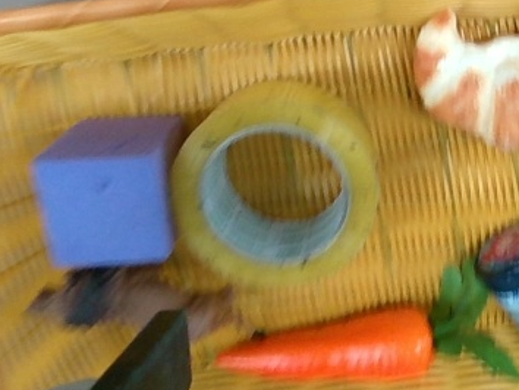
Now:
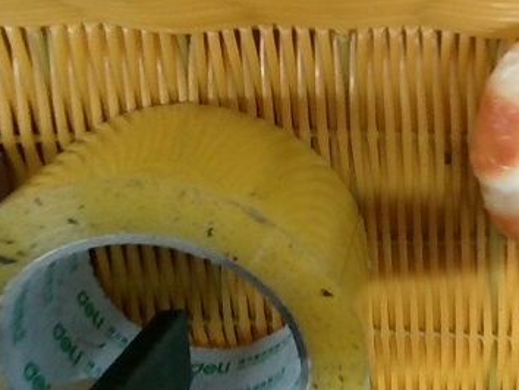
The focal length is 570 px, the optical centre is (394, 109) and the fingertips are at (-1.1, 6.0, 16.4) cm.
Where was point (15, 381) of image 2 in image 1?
[207, 216]
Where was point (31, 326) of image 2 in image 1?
[212, 189]
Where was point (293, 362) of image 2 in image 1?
[340, 199]
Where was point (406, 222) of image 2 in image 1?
[393, 132]
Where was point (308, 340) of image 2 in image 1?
[347, 174]
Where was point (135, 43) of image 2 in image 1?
[245, 51]
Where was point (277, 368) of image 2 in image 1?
[332, 209]
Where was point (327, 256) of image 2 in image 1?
[353, 131]
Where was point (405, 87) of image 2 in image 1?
[381, 57]
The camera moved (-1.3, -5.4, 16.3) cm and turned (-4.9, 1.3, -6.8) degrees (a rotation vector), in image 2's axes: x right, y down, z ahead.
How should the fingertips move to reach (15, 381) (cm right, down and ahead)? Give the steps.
Same point in image 1: (207, 216)
Lens distortion: small
Corrected for the turn = (207, 216) rotated by (4.9, -1.3, 6.8) degrees = (186, 143)
Disparity in y = 143 - 381 = -238 px
Pixels from centre = 143 - 109 = 34 px
Depth = (focal length · move down - pixels from centre · move ahead) / disparity = (570 · (-5.4) - 34 · 16.3) / (-238) = (-3078 - 554.2) / (-238) = -3632.2 / (-238) = 15.3 cm
Right of the camera ≈ -10.3 cm
Down from the camera ≈ 7.4 cm
From the fingertips = (right, down, depth) - fingertips = (-10.3, 7.4, 15.3) - (-1.1, 6.0, 16.4) = (-9.2, 1.4, -1.1) cm
Between the fingers? no
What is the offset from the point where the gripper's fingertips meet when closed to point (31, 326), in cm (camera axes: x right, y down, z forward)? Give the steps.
Same point in image 1: (212, 189)
Lens distortion: small
Corrected for the turn = (212, 189) rotated by (4.9, -1.3, 6.8) degrees = (194, 117)
Disparity in y = 117 - 326 = -209 px
Pixels from centre = 117 - 109 = 8 px
Depth = (focal length · move down - pixels from centre · move ahead) / disparity = (570 · (-5.4) - 8 · 16.3) / (-209) = (-3078 - 130.4) / (-209) = -3208.4 / (-209) = 15.4 cm
Right of the camera ≈ -10.0 cm
Down from the camera ≈ 5.9 cm
From the fingertips = (right, down, depth) - fingertips = (-10.0, 5.9, 15.4) - (-1.1, 6.0, 16.4) = (-8.9, -0.1, -1.0) cm
Between the fingers? no
